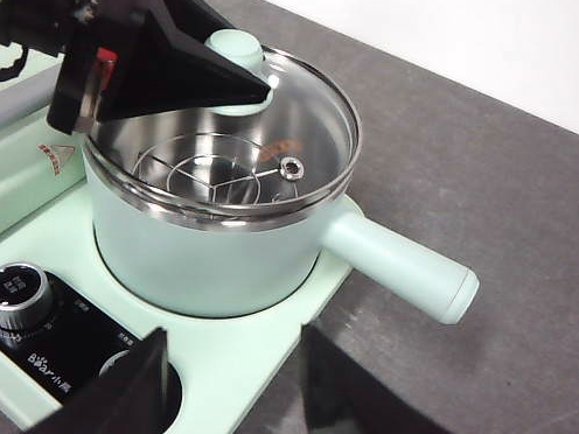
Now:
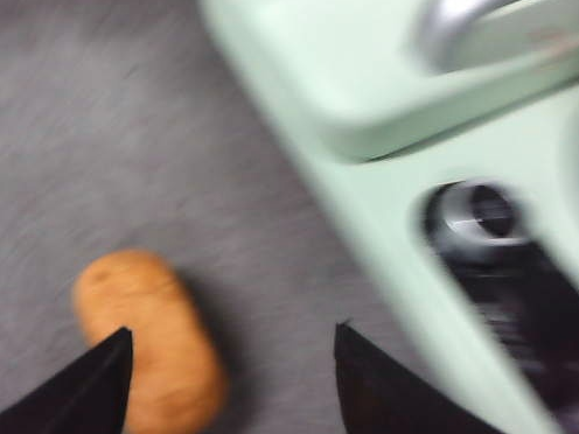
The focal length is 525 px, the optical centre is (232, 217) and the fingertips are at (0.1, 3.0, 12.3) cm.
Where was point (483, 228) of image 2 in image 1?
[17, 298]
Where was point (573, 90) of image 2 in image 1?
[93, 176]
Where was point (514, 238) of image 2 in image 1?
[38, 294]
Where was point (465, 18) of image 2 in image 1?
out of view
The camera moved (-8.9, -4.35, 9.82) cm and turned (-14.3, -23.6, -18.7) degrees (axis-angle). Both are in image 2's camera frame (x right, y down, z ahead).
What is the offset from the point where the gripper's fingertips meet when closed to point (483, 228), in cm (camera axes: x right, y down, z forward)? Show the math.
In image 1: (17, 298)
Lens distortion: small
With the camera's turn undone = (17, 298) rotated by (14.3, 23.6, 18.7) degrees = (249, 131)
Parallax in x = 249 - 483 = -234 px
Pixels from centre = 249 - 232 = 17 px
Depth = (focal length * move right - pixels from centre * move ahead) / parallax = (525 * (-8.9) - 17 * 9.82) / (-234) = (-4672.5 - 166.94) / (-234) = -4839.44 / (-234) = 20.7 cm
Right of the camera = (x - centre x) * depth / focal length = (483 - 232) * 20.7 / 525 = 9.9 cm
Down from the camera = (y - centre y) * depth / focal length = (228 - 217) * 20.7 / 525 = 0.4 cm
Offset = (right, down, depth) - fingertips = (9.9, 0.4, 20.7) - (0.1, 3.0, 12.3) = (9.8, -2.6, 8.4) cm
Between the fingers? no
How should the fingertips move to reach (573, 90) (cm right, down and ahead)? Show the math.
In image 1: (93, 176)
Lens distortion: small
With the camera's turn undone = (93, 176) rotated by (14.3, 23.6, 18.7) degrees = (353, 32)
Parallax in x = 353 - 573 = -220 px
Pixels from centre = 353 - 232 = 121 px
Depth = (focal length * move right - pixels from centre * move ahead) / parallax = (525 * (-8.9) - 121 * 9.82) / (-220) = (-4672.5 - 1188.22) / (-220) = -5860.72 / (-220) = 26.6 cm
Right of the camera = (x - centre x) * depth / focal length = (573 - 232) * 26.6 / 525 = 17.3 cm
Down from the camera = (y - centre y) * depth / focal length = (90 - 217) * 26.6 / 525 = -6.4 cm
Offset = (right, down, depth) - fingertips = (17.3, -6.4, 26.6) - (0.1, 3.0, 12.3) = (17.2, -9.4, 14.3) cm
Between the fingers? no
